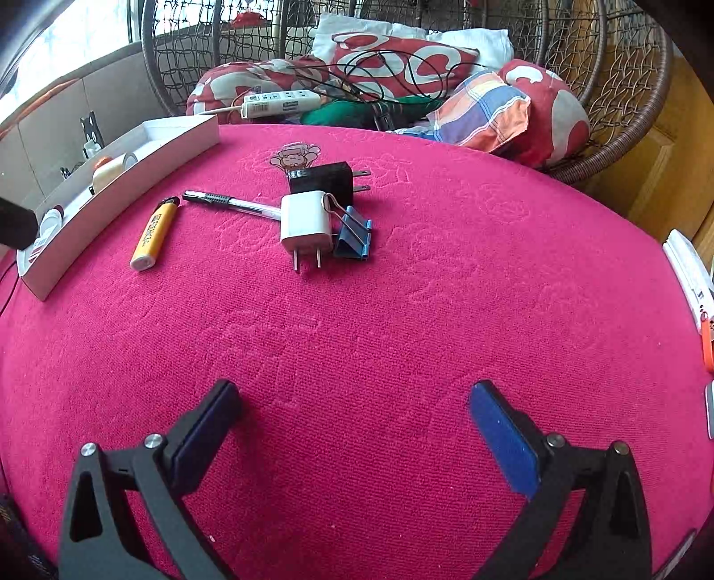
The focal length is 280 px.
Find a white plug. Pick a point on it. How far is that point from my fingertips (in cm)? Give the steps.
Where the fingertips would meet: at (356, 376), depth: about 12.9 cm
White plug: at (306, 232), depth: about 13.9 cm
Ahead = object depth - fingertip depth = 13.9 - 12.9 = 1.0 cm
Right of the fingertips: about -2.6 cm
Down from the fingertips: about -7.2 cm
Total distance = sqrt(ahead^2 + right^2 + down^2) = sqrt(1.0^2 + (-2.6)^2 + (-7.2)^2) = 7.7 cm
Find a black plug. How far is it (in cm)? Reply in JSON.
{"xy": [333, 178], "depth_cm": 17.0}
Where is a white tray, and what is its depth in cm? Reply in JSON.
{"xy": [152, 146], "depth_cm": 32.0}
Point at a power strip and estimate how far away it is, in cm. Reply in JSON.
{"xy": [284, 101], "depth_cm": 34.6}
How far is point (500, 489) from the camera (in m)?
0.085
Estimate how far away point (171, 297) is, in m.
0.145
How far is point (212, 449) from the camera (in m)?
0.079
